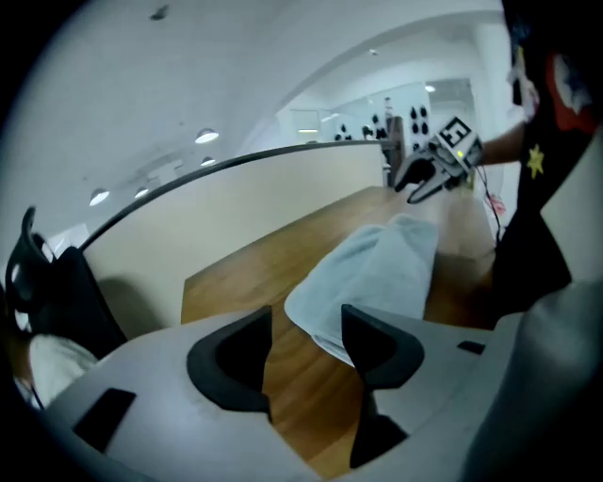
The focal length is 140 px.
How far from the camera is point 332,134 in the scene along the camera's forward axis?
3.32m

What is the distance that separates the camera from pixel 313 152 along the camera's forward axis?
0.52 meters

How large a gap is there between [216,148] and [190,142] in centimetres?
83.7

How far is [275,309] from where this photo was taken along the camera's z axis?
233mm

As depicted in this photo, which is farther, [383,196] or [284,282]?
[383,196]

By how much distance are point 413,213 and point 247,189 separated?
1.803 ft

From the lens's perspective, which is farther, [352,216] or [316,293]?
[352,216]

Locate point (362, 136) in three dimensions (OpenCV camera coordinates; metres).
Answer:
(1.368, -2.453, 2.779)

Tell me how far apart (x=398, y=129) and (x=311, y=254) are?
4.916 feet

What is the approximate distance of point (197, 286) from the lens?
0.33 metres

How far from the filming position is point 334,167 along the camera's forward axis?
0.60 meters

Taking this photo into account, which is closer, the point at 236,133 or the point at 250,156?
the point at 250,156

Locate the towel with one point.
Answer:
[378, 268]

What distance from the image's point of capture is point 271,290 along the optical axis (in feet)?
0.90

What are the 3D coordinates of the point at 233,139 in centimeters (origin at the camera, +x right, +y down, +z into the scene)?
(-208.4, -292.9, 339.6)

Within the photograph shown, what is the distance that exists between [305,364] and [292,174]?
534 millimetres

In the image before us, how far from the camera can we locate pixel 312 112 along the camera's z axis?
9.386 feet

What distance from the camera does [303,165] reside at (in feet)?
1.67
